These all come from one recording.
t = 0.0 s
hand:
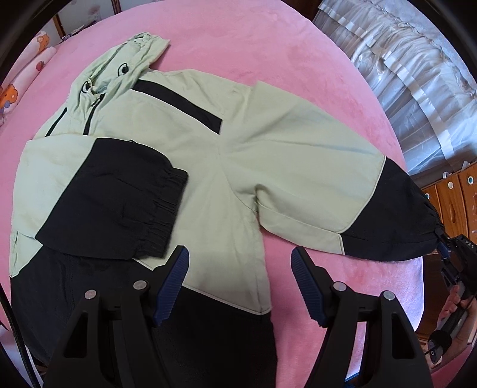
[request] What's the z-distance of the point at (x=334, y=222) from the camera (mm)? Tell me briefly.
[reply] Somewhere near 210 millimeters.
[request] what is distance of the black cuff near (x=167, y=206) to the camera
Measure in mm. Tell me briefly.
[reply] 203 millimeters or so.
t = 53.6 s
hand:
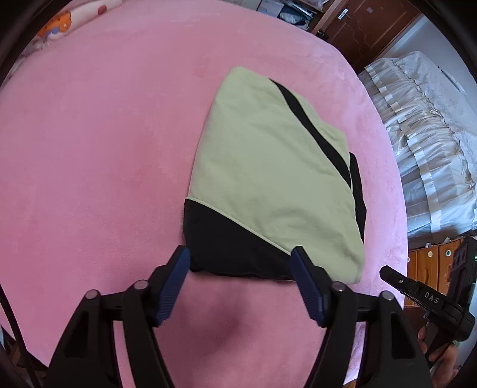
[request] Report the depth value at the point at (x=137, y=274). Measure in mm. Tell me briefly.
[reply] Somewhere near 171 millimeters.
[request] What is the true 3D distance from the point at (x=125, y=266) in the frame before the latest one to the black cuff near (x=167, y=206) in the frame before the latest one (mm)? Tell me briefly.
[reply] Just about 91 millimeters.
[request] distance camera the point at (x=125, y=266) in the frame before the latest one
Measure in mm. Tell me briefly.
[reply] 179 millimeters or so.
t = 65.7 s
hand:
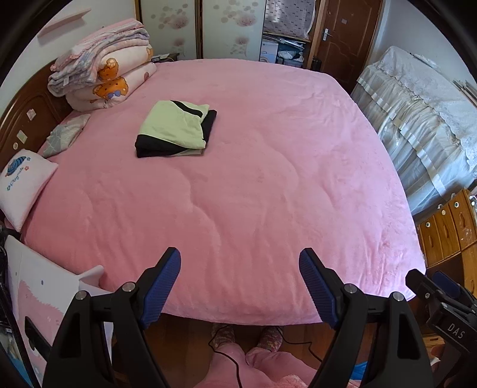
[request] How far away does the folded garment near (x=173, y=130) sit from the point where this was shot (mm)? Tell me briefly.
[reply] Roughly 588 millimeters.
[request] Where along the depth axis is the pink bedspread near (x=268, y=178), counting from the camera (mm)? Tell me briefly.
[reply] 560 millimeters from the camera.
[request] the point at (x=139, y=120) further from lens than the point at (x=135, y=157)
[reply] Yes
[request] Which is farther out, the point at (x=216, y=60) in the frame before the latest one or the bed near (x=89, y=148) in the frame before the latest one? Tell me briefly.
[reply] The farther one is the point at (x=216, y=60) in the frame before the latest one.
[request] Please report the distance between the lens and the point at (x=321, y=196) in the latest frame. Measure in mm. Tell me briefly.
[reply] Approximately 537 millimeters.
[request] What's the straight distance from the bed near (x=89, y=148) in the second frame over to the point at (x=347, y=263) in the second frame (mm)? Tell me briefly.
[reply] I'd say 397 millimeters.
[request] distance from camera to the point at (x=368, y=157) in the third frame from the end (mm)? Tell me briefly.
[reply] Estimated at 245 millimeters.
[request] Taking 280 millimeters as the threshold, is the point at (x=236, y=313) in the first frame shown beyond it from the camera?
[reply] No
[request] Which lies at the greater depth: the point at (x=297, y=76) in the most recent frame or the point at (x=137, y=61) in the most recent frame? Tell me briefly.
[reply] The point at (x=297, y=76) in the most recent frame is the more distant one.
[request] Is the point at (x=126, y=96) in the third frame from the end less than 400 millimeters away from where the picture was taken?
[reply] Yes
